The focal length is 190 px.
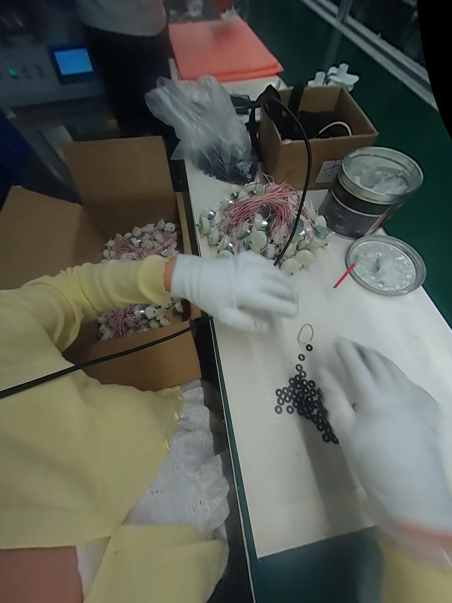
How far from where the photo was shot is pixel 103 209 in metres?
0.563

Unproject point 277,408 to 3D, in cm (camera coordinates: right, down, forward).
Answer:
(7.3, 15.3, 27.7)

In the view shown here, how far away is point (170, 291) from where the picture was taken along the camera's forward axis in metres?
0.254

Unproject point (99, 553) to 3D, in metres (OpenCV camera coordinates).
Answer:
(-0.088, 0.176, 0.135)

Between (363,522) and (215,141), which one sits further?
(215,141)

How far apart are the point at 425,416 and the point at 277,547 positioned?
220mm

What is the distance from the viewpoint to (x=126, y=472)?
172 mm

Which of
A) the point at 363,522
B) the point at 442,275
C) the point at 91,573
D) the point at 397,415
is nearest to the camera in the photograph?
the point at 91,573

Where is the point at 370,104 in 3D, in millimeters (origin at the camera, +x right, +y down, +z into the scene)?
(790, -1078, 1062)

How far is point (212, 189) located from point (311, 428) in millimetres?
538

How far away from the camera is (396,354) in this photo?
31.1 centimetres

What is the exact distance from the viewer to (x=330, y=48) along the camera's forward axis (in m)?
1.036

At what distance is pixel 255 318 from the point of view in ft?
0.823

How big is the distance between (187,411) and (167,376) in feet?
0.466

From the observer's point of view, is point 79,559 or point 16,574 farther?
point 79,559

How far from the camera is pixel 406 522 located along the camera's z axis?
0.489 ft

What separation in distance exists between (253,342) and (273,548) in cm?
23.5

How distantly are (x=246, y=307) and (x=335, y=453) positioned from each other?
227 mm

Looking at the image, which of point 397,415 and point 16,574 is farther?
point 397,415

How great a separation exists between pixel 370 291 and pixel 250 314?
258 millimetres

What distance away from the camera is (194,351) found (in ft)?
1.550

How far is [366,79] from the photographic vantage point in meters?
1.023

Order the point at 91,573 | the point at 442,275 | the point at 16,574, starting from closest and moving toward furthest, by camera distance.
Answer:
the point at 16,574 < the point at 91,573 < the point at 442,275
